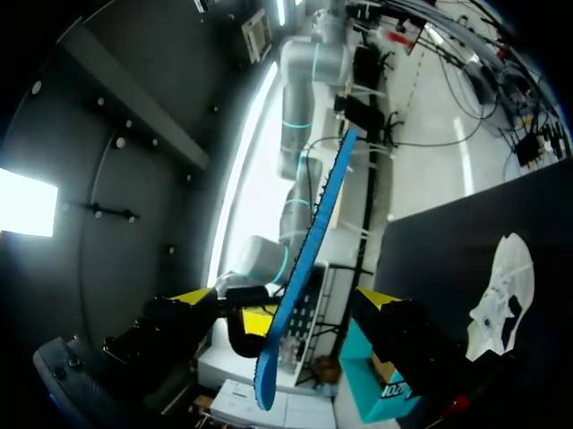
> From where this photo was taken, how far away is the spot at pixel (375, 100)?
Options: 1.1m | 1.9m | 3.3m | 5.6m
3.3m
> From where this photo was taken, how far away is the spot at pixel (142, 131)?
Options: 0.8m | 1.5m
1.5m
> From where this photo was taken, how far away is the spot at pixel (375, 199)?
Options: 3.1m | 1.2m | 2.0m | 4.8m
3.1m
> From where this photo was taken, how far away is the spot at pixel (361, 275)?
Options: 3.0m | 7.0m | 2.0m | 4.6m
3.0m
> From where this photo was taken, how far away is the spot at pixel (260, 131)?
Options: 15.8m | 3.4m | 7.3m
3.4m
> From where this photo was taken, how far away is the spot at pixel (377, 147)?
Options: 2.8m | 1.4m
2.8m
> Please give distance of the spot at pixel (260, 131) from the spot at pixel (377, 147).
Options: 0.7m | 1.2m | 2.2m | 0.4m
2.2m
